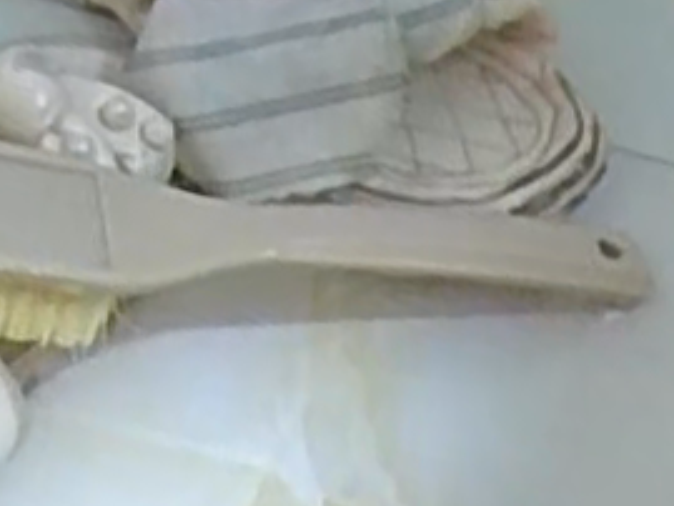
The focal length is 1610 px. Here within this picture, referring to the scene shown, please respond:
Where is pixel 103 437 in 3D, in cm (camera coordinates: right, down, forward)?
(-5.8, 4.6, 40.1)

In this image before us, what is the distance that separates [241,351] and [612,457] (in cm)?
9.9

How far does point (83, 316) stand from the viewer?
367 millimetres

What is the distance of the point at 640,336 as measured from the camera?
1.376 feet

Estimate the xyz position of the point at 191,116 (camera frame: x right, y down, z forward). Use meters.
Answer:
(-0.037, -0.035, 0.415)

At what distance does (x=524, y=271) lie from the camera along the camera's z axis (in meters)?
0.407

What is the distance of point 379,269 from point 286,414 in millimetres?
44

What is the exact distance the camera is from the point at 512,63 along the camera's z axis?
0.453 m

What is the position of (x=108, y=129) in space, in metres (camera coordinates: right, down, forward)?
(-0.057, -0.031, 0.407)

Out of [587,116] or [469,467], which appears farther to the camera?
[587,116]

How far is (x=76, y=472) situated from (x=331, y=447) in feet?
0.206

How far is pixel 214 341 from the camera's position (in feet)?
1.376

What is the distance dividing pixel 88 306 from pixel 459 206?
10.5 centimetres

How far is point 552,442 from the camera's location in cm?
40.3

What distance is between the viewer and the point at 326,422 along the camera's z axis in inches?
15.89

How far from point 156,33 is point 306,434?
0.111 m

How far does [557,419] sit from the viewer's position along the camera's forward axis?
1.332 feet

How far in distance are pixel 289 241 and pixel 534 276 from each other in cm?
6.6

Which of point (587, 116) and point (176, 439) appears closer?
point (176, 439)

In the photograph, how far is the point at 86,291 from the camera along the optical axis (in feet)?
1.181
